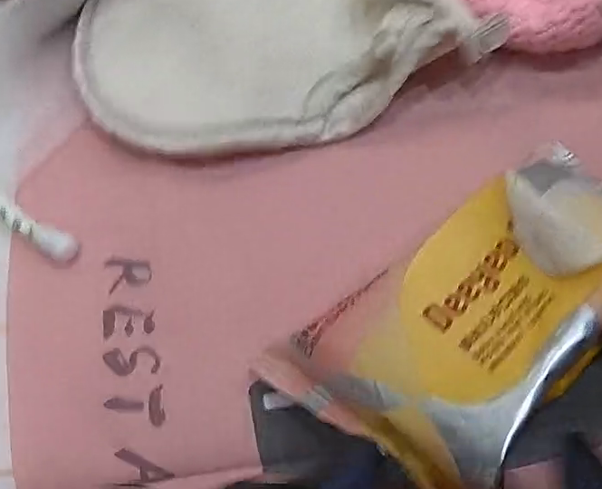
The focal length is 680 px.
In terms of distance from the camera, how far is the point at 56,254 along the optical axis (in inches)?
8.87

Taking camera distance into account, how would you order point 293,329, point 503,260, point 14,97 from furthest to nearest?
1. point 14,97
2. point 293,329
3. point 503,260

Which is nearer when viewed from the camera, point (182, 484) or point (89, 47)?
point (182, 484)

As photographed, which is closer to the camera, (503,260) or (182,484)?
(503,260)

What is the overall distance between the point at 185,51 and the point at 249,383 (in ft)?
0.421

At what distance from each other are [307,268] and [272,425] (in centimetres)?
5.3

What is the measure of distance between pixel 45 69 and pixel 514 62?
19.5cm

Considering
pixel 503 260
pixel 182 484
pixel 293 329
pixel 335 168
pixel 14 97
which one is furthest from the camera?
pixel 14 97

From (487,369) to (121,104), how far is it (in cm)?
16.6

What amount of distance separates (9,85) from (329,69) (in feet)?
0.442

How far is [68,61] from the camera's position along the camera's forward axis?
26.9 cm

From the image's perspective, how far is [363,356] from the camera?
169 millimetres

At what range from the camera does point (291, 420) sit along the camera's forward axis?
0.646 feet

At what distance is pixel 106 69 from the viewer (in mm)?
252

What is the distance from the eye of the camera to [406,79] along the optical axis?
0.252m

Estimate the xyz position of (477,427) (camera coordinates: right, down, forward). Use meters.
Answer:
(0.040, 0.043, 0.148)

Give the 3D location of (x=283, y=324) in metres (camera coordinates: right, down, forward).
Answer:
(-0.006, 0.025, 0.213)

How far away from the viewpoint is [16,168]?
0.247 m

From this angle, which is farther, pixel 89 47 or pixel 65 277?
pixel 89 47

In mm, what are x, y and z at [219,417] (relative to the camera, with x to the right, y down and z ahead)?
(-26, 51, 199)

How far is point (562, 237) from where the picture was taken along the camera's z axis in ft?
0.515

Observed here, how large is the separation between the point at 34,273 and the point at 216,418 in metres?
0.086

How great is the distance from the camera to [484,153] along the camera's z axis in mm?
236
